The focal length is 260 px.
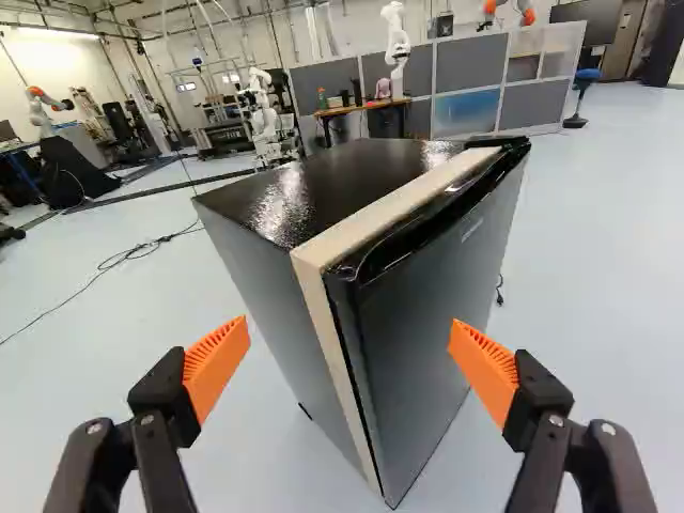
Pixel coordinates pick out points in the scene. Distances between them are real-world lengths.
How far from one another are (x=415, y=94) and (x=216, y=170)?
3.55 m

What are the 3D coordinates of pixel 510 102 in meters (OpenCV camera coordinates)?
(2.068, -2.168, 3.296)

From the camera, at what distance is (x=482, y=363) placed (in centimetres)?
14.2

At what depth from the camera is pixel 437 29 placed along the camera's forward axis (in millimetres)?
2896

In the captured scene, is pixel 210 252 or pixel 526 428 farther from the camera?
pixel 210 252

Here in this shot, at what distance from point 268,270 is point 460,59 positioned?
392.0 centimetres

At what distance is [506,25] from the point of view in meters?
3.05

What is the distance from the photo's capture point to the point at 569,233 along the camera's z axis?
161.4 cm

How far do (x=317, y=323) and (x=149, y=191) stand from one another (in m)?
5.03

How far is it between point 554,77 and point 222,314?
454.6 cm

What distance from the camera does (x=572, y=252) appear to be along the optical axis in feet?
4.78

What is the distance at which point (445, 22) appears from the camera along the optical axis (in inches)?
112.32

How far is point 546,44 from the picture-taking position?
9.629 feet

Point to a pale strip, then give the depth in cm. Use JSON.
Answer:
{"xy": [363, 219], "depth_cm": 29.0}

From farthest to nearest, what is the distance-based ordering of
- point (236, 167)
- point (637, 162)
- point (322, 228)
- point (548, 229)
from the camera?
point (236, 167) → point (637, 162) → point (548, 229) → point (322, 228)

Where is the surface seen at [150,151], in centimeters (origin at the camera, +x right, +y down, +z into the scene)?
(-539.7, -310.4, 671.2)

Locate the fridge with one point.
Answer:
(268,290)

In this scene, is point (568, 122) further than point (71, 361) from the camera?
Yes

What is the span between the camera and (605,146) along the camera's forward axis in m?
2.85
